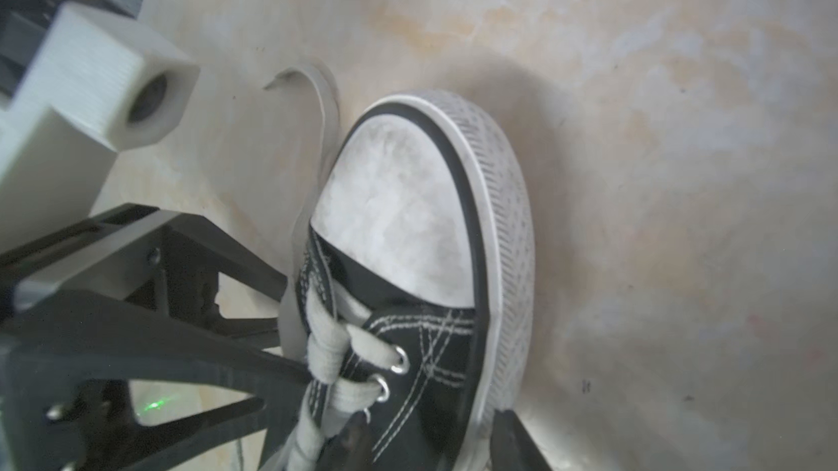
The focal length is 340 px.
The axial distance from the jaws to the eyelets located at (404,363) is 1 cm.
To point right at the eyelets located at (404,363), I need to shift 1 cm to the left and 1 cm up.
